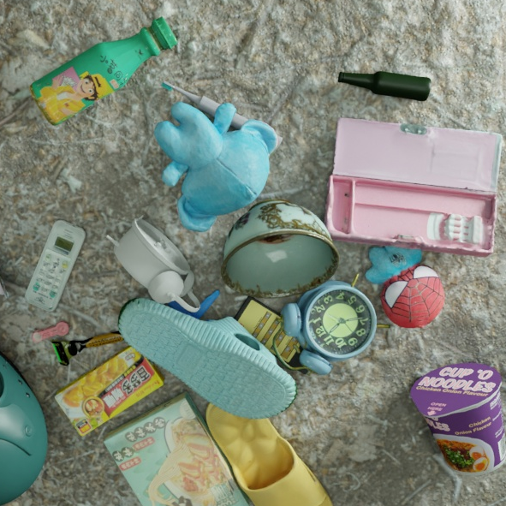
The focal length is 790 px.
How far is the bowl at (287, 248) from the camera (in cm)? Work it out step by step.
Edge pixels: (222, 253), (338, 253)
Real size ≈ 15.9 cm
Size in pixels = 338 − 222 = 116 px
Distance = focal length × real size / size in pixels = 790 × 15.9 / 116 = 108.3 cm
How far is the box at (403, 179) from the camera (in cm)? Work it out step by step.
Edge pixels: (329, 179), (496, 195)
Real size ≈ 23.6 cm
Size in pixels = √((496 − 329)² + (195 − 179)²) = 168 px
Distance = focal length × real size / size in pixels = 790 × 23.6 / 168 = 111.0 cm
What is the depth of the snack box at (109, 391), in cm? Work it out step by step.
Edge pixels: (68, 419), (152, 364)
Real size ≈ 15.0 cm
Size in pixels = √((152 − 68)² + (419 − 364)²) = 100 px
Distance = focal length × real size / size in pixels = 790 × 15.0 / 100 = 118.5 cm
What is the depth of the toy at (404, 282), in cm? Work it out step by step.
Edge pixels: (404, 247), (404, 327)
Real size ≈ 11.3 cm
Size in pixels = 327 − 247 = 80 px
Distance = focal length × real size / size in pixels = 790 × 11.3 / 80 = 111.6 cm
